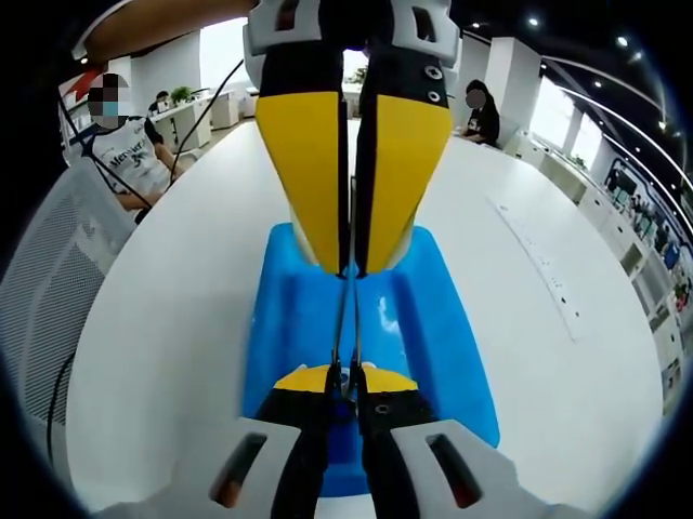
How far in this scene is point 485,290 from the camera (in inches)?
8.16

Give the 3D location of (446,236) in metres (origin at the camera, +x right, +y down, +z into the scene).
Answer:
(0.118, -0.034, 0.260)

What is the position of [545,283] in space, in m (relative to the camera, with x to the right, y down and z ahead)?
(0.260, 0.027, 0.222)

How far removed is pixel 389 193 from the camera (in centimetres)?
5.4

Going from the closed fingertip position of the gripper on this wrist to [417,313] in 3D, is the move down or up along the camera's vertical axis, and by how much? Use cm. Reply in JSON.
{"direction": "up", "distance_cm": 2.3}

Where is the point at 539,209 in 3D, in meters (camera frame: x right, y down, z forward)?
(0.435, -0.125, 0.379)

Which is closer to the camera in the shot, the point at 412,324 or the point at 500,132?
the point at 412,324

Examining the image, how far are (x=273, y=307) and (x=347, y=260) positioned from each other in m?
0.107

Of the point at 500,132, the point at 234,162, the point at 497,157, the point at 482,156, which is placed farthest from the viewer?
the point at 500,132

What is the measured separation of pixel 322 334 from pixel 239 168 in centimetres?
33.5

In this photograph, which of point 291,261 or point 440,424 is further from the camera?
point 291,261

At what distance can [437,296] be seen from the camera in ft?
0.494

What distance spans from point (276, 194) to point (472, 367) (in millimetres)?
290

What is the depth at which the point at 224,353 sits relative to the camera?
0.142 m

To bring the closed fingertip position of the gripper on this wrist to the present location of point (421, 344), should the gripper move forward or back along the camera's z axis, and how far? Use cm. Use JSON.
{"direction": "forward", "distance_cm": 3.2}

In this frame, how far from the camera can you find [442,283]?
147mm

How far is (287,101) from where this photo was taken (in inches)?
1.74

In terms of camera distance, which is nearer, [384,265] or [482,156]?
[384,265]

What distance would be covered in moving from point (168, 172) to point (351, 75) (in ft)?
9.295

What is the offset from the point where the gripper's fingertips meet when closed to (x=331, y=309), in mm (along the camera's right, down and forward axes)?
(-18, -26, 52)

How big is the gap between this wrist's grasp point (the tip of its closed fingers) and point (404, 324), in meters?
0.062

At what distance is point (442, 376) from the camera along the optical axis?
0.130 metres

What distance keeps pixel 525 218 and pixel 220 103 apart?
4.237 m

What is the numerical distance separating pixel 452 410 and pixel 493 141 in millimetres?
2250

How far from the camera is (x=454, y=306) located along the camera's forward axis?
0.131 m

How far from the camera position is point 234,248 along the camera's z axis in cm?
21.4

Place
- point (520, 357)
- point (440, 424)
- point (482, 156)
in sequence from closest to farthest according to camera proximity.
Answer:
1. point (440, 424)
2. point (520, 357)
3. point (482, 156)
